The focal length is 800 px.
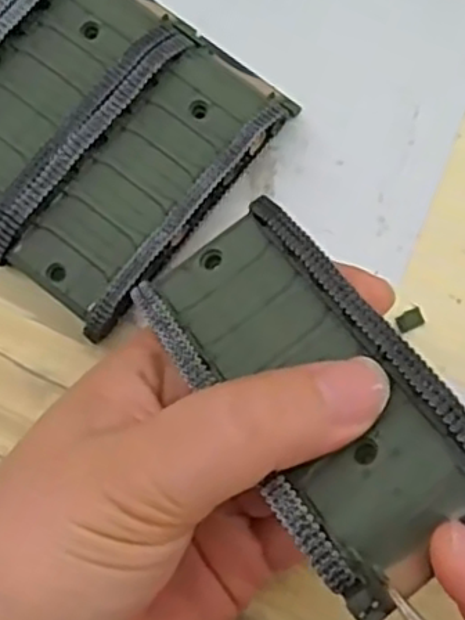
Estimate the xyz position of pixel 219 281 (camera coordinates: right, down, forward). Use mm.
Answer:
(-3, -7, 204)

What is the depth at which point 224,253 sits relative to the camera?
206 mm

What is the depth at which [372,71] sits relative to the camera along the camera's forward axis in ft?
0.86

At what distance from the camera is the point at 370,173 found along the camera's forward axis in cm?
25.6

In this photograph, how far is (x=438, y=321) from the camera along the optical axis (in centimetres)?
24.5

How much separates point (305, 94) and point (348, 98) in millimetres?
14

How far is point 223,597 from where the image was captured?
0.676ft

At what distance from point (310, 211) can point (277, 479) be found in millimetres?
111

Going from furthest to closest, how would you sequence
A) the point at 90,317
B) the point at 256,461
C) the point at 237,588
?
the point at 90,317 > the point at 237,588 > the point at 256,461

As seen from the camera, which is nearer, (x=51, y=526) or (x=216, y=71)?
(x=51, y=526)

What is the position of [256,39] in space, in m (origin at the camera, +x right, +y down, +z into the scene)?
(0.008, -0.092, 0.268)

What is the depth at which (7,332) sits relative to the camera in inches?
9.68

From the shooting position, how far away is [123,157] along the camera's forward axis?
24.8 centimetres

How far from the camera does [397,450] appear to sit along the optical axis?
0.17m

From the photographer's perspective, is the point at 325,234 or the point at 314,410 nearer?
the point at 314,410

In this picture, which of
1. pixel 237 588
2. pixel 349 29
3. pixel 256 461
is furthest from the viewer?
pixel 349 29

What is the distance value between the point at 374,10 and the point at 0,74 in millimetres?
125

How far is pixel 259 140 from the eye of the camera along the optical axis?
0.813 ft

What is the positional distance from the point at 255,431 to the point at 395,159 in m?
0.13

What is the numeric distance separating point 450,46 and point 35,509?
19.4 centimetres

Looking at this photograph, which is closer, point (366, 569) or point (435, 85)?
point (366, 569)

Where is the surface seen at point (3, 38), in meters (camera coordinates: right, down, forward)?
(-0.071, -0.085, 0.254)

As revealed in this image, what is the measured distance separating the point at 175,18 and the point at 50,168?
69mm
